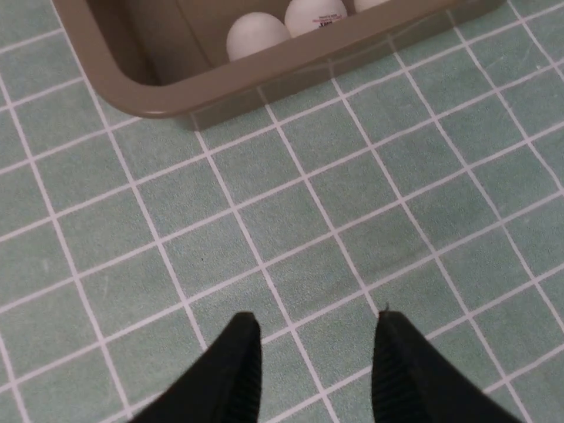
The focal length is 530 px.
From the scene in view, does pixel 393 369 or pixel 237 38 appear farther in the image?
pixel 237 38

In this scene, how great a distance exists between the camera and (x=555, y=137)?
1.129 feet

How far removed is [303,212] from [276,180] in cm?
2.6

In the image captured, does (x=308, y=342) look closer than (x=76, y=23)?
No

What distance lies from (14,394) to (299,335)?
5.91 inches

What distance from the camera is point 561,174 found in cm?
33.5

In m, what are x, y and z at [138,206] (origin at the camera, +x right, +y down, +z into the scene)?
(-0.084, -0.003, 0.317)

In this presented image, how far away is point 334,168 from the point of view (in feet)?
1.080

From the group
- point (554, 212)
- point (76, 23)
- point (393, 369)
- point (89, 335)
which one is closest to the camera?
point (393, 369)

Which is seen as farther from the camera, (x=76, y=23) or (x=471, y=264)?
(x=471, y=264)

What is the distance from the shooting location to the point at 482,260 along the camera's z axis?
1.022ft

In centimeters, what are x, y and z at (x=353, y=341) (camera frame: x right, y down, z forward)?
(4.0, 7.2, 29.3)

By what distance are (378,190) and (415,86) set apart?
0.266 ft

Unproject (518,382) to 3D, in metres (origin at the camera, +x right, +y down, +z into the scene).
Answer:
(0.131, 0.095, 0.288)

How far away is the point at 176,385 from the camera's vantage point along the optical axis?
0.279ft

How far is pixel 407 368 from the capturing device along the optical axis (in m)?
0.088

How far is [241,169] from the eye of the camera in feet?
1.072

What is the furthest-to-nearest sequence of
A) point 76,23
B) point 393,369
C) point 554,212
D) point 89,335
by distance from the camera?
point 554,212 → point 89,335 → point 76,23 → point 393,369

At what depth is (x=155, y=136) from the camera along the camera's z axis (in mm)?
332

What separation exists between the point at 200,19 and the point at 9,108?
0.432 ft

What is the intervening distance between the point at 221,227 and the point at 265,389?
0.095 metres

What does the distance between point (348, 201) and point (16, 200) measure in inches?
7.63

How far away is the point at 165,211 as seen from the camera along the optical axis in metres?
0.316
